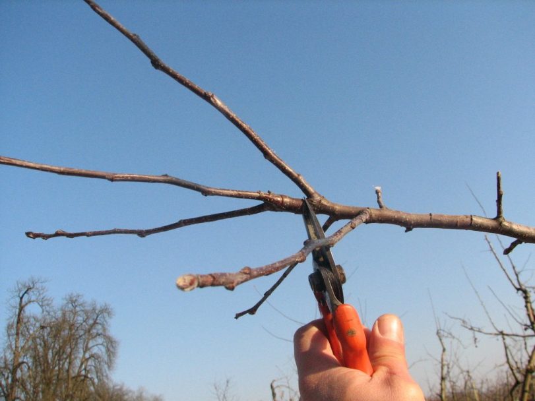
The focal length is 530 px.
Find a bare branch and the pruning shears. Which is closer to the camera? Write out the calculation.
Bare branch: pixel (158, 229), depth ≈ 46.9 cm
Pruning shears: pixel (334, 303), depth ≈ 42.6 cm
Comparison: 42.6 < 46.9
Answer: pruning shears
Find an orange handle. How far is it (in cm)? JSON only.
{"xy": [351, 338], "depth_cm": 39.0}
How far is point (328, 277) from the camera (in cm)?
44.8
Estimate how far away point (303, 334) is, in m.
0.420
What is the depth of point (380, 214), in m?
0.535
